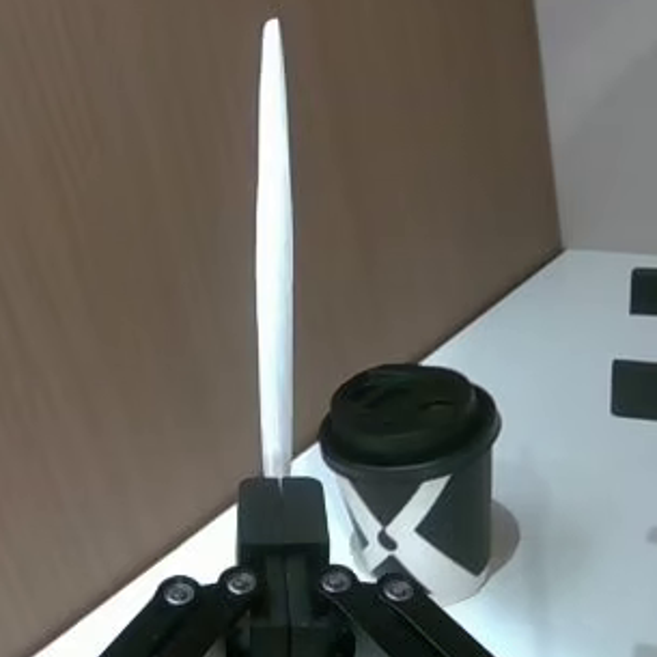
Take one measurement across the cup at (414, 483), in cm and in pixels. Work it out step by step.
Real size: about 7.6 cm
Endpoints: (337, 477), (490, 489)
Apparent size = sqrt((490 - 337)^2 + (489 - 477)^2) = 153 px
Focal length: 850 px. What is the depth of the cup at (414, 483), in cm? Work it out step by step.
Depth = focal length * real size / apparent size = 850 * 7.6 / 153 = 42.2 cm
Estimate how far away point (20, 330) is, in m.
0.447
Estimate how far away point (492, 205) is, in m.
0.760
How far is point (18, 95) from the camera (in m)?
0.430
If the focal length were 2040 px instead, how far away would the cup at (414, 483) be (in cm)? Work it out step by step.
Depth = focal length * real size / apparent size = 2040 * 7.6 / 153 = 101.3 cm
